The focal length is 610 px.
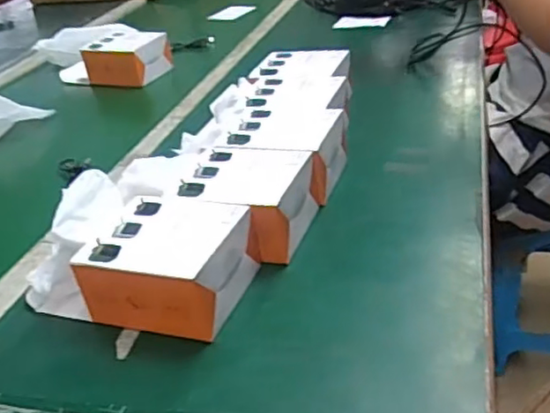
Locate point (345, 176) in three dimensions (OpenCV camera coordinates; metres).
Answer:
(0.077, -0.032, 0.665)

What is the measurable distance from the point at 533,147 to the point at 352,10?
1.552 ft

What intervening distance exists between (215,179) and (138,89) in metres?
0.554

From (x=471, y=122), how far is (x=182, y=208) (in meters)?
0.396

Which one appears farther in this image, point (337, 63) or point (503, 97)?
point (503, 97)

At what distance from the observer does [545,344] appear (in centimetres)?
135.6

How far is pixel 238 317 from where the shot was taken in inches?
19.15

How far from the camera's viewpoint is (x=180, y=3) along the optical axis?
5.291 feet

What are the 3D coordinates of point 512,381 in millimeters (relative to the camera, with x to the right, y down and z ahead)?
(537, 396, 1365)

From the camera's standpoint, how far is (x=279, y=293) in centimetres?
50.6

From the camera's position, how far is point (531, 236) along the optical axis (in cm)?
119.6

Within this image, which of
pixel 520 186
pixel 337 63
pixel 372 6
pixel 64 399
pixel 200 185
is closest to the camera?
pixel 64 399

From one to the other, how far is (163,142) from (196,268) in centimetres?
39.5

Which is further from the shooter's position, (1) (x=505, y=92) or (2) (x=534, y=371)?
(2) (x=534, y=371)

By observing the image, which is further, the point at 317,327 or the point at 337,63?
the point at 337,63

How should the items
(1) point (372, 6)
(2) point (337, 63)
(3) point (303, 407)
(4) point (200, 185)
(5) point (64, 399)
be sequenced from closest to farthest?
(3) point (303, 407)
(5) point (64, 399)
(4) point (200, 185)
(2) point (337, 63)
(1) point (372, 6)

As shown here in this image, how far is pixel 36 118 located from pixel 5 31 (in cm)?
73.2

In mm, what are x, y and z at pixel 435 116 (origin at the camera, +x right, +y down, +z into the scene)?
(207, -116, 782)

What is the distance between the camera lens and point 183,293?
17.49 inches

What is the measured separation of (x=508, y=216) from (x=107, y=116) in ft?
2.417

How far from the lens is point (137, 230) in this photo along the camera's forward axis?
1.643ft

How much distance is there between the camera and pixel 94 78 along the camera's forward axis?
1072mm

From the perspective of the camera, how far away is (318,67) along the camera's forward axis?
0.788m
